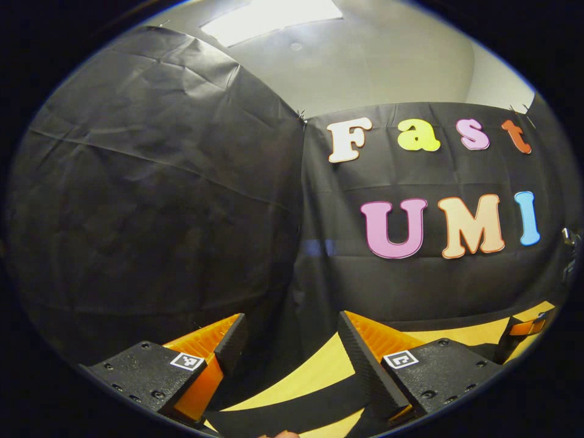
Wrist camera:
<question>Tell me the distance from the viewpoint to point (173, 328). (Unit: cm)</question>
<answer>30.6 cm</answer>
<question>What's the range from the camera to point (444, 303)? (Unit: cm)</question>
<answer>58.0 cm</answer>
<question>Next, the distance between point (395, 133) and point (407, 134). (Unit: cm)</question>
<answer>7.0 cm</answer>
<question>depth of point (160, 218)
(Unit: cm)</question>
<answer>32.8 cm</answer>
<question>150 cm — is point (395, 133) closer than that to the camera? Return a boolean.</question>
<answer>True</answer>
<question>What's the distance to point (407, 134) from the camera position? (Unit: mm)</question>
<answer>784 mm</answer>
